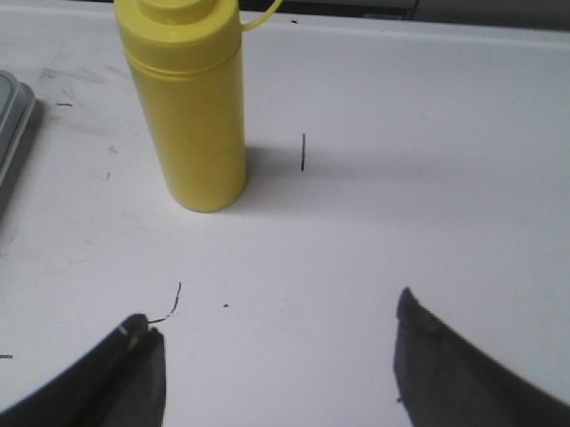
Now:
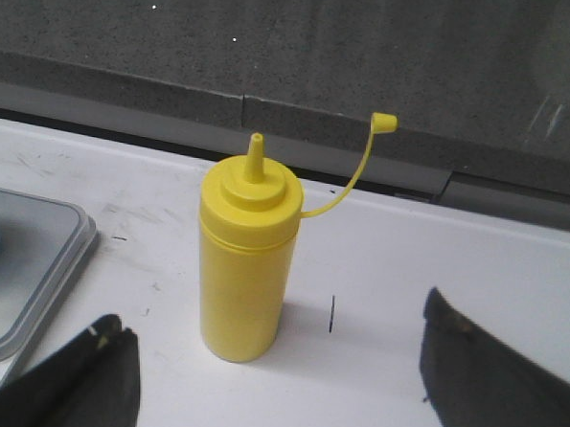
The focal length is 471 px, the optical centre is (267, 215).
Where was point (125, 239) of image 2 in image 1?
[70, 105]
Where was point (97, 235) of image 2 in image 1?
[37, 103]
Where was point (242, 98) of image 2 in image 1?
out of view
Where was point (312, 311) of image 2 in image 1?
[282, 152]
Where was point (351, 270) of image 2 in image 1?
[320, 105]
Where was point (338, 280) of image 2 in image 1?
[307, 118]
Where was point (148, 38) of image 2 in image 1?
out of view
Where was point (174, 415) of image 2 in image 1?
[153, 268]
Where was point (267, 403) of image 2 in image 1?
[245, 245]
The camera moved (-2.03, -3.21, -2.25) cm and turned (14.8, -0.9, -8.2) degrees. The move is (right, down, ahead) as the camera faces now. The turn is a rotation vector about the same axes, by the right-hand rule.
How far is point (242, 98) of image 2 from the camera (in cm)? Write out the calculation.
In image 1: out of view, so can't triangulate
Depth ≈ 45.6 cm
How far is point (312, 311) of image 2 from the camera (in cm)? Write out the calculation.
In image 1: (282, 152)
Lens distortion: small
Corrected for the turn = (282, 152) rotated by (-14.8, 0.9, 8.2) degrees = (290, 277)
Disparity in y = 277 - 311 = -34 px
Pixels from centre = 277 - 215 = 62 px
Depth = (focal length * move down - pixels from centre * move ahead) / disparity = (471 * (-3.21) - 62 * (-2.25)) / (-34) = (-1511.91 - (-139.5)) / (-34) = -1372.41 / (-34) = 40.4 cm
